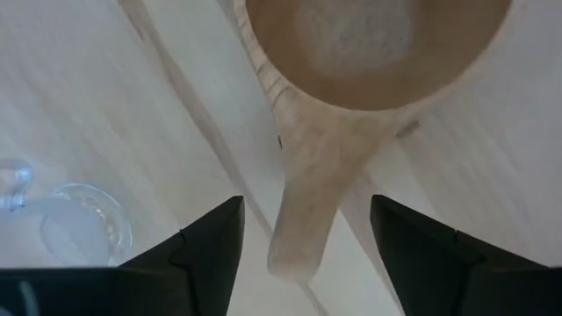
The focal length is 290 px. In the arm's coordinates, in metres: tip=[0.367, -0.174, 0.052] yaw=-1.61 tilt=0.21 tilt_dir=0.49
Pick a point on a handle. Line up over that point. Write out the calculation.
Handle: pixel (12, 163)
Where the gripper would land: (309, 210)
Offset right in the picture: about -0.196 m
Offset up in the picture: about 0.004 m
Picture right, in the arm's axes = (cos(yaw), sin(yaw)) = (cos(-1.61), sin(-1.61)) = (-0.039, -0.999)
Picture up, in the arm's axes = (-sin(yaw), cos(yaw)) = (0.999, -0.039)
Move = offset right * picture right + offset up * picture up = -0.196 * (-0.039, -0.999) + 0.004 * (0.999, -0.039) = (0.012, 0.196) m
New position = tip + move = (0.367, -0.174) + (0.012, 0.196) = (0.379, 0.022) m
Length of the move = sqrt(0.012^2 + 0.196^2) = 0.196 m
Lined up to begin with (within 0.02 m)? 0.196 >= 0.02, so no
